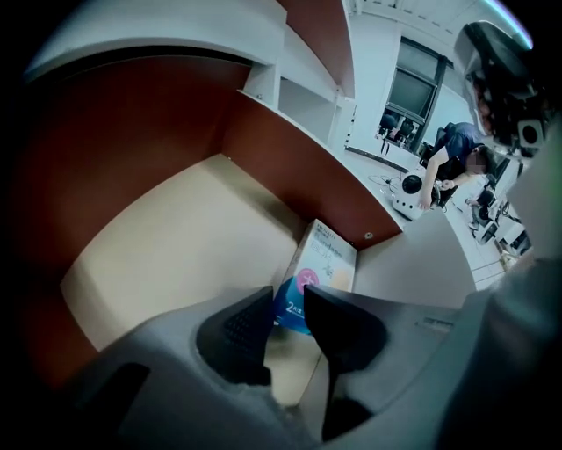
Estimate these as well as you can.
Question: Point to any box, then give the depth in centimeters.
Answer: (317,263), 15.0 cm

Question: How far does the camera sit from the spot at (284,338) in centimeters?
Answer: about 11.1 cm

